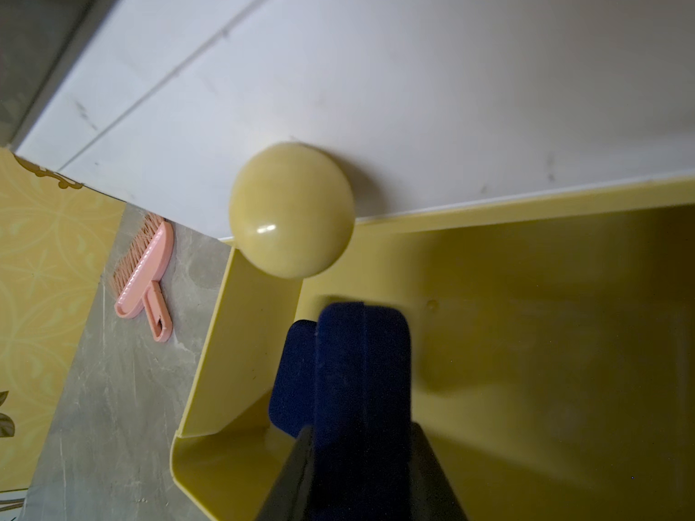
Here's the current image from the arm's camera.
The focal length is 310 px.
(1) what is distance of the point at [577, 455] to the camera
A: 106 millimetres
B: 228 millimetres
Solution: A
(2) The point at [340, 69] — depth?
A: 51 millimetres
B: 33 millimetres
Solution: A
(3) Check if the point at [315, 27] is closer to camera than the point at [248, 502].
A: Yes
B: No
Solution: A
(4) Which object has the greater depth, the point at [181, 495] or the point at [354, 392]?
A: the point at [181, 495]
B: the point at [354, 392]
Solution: A
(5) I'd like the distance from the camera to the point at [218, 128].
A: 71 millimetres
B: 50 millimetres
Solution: A
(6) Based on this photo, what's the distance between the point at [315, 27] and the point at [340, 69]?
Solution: 7 millimetres
